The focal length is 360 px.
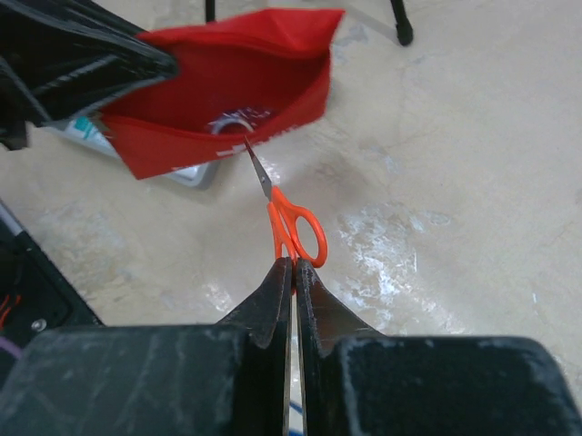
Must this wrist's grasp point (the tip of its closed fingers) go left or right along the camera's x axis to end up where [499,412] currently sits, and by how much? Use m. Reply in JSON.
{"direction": "right", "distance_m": 0.018}

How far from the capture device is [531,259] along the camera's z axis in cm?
34.7

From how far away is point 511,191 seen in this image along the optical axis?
1.196 ft

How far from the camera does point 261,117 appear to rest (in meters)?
0.262

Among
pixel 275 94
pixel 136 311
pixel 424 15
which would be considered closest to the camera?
pixel 275 94

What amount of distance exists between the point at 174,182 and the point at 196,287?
130 millimetres

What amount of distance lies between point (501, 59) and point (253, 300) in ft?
1.435

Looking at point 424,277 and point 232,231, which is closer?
point 424,277

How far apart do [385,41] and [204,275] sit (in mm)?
347

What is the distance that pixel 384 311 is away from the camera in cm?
35.7

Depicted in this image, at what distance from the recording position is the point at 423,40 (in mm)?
418

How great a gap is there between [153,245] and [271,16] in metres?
0.289

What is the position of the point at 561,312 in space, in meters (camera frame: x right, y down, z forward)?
(0.248, 0.084, 0.333)

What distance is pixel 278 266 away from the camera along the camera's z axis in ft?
0.428

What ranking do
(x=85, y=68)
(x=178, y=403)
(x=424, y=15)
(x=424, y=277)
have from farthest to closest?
(x=424, y=15) > (x=424, y=277) > (x=85, y=68) > (x=178, y=403)

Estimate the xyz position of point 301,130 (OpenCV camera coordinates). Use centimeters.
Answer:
(0.4, -10.8, 41.5)

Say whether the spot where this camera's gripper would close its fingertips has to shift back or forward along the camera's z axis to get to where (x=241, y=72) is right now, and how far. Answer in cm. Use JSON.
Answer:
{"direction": "forward", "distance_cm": 8.1}

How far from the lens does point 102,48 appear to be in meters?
0.185

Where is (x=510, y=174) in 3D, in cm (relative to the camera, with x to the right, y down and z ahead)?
(22.1, -5.1, 36.8)

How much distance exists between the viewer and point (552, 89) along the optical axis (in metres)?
0.382

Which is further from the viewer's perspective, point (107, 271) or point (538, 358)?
point (107, 271)

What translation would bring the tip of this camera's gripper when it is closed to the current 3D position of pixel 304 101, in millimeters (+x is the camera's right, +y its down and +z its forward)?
(6, -105, 106)

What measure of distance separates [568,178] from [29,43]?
17.60 inches

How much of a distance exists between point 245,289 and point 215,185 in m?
0.125

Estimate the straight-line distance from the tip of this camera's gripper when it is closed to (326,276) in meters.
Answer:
0.229

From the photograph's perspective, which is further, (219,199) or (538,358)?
(219,199)

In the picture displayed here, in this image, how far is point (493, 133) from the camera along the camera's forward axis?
1.249 ft
